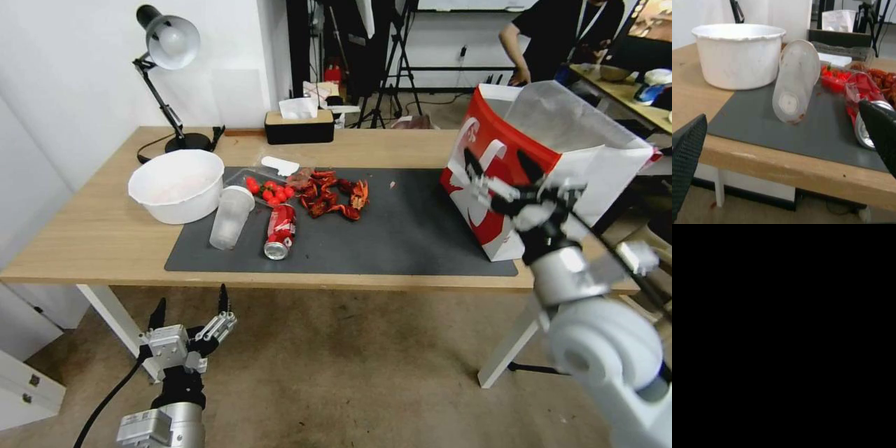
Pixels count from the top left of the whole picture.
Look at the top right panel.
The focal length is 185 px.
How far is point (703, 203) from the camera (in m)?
1.13
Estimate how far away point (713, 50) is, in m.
0.37
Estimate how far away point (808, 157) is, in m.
0.24
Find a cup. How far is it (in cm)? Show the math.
Pixel: (796, 80)
Endpoints: (788, 122), (805, 40)
Span in the image = sqrt((805 - 788)^2 + (122 - 40)^2) = 84 px
Real span: about 14.7 cm
Distance = focal length * real span / span in the image = 185 * 14.7 / 84 = 32.4 cm
